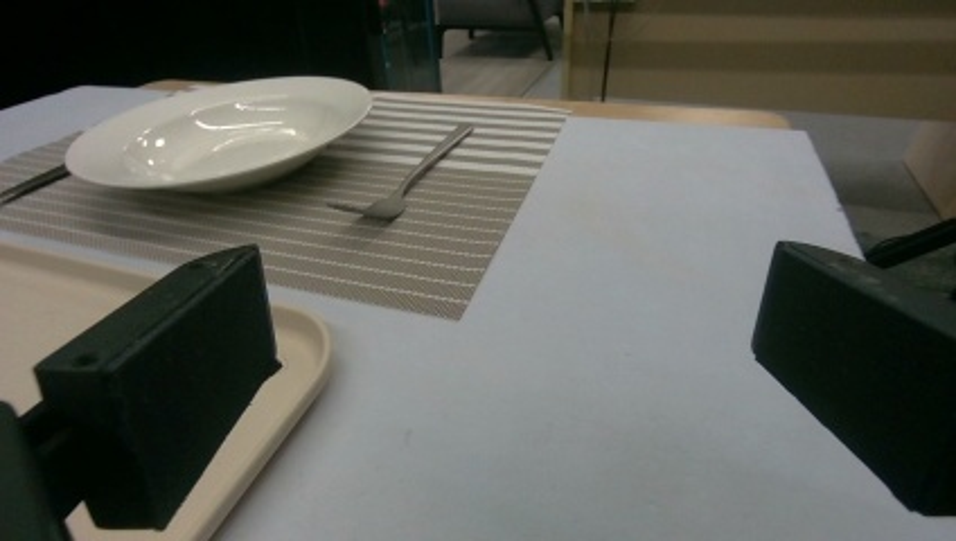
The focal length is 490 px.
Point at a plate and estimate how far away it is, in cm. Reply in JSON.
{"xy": [219, 138], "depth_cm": 41.3}
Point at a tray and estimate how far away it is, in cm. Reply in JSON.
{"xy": [62, 291], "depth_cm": 26.0}
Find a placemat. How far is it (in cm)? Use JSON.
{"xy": [406, 264], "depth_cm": 26.7}
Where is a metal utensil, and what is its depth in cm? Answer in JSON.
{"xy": [386, 208], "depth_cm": 31.3}
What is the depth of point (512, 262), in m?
0.264
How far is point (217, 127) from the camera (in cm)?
42.0
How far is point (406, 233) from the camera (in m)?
0.294
